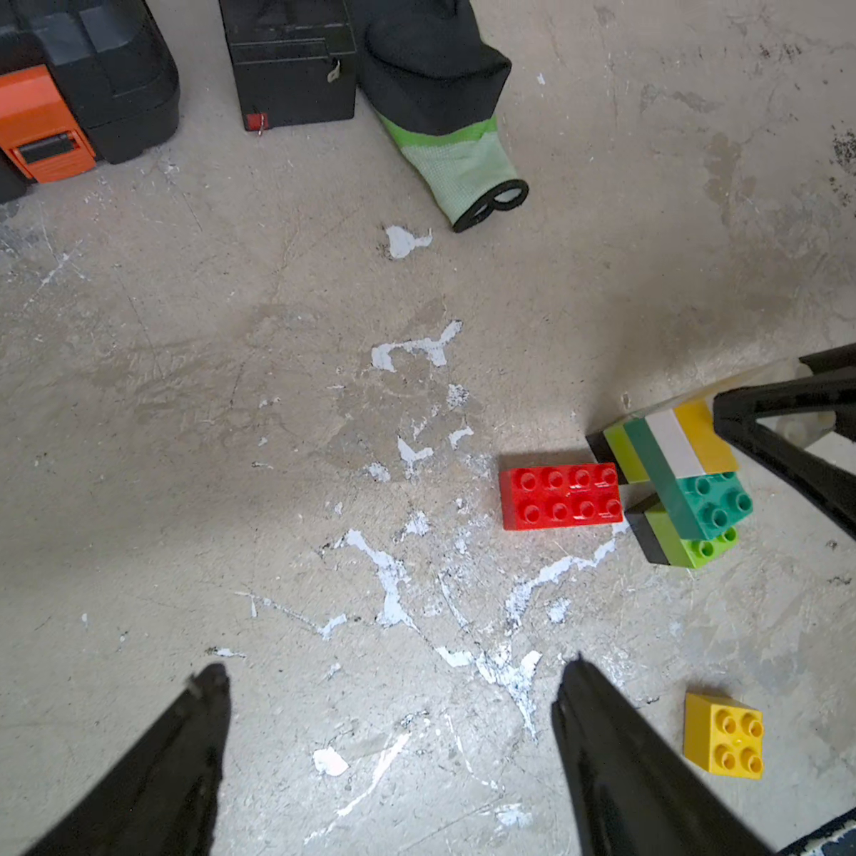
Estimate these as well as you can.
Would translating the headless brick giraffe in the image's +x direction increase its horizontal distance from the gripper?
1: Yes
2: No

1

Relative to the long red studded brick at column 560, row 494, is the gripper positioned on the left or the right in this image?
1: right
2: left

2

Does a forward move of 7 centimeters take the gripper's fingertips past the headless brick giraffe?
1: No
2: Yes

1

